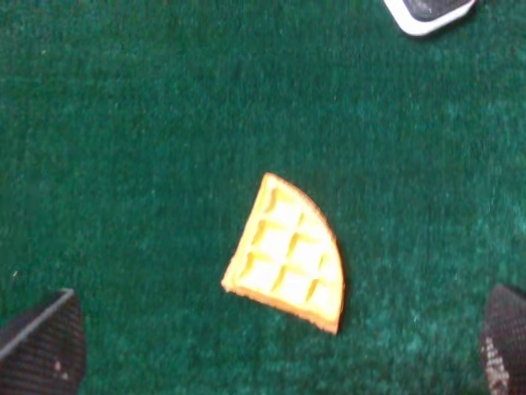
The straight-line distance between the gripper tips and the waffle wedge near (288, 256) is 21.1 centimeters.
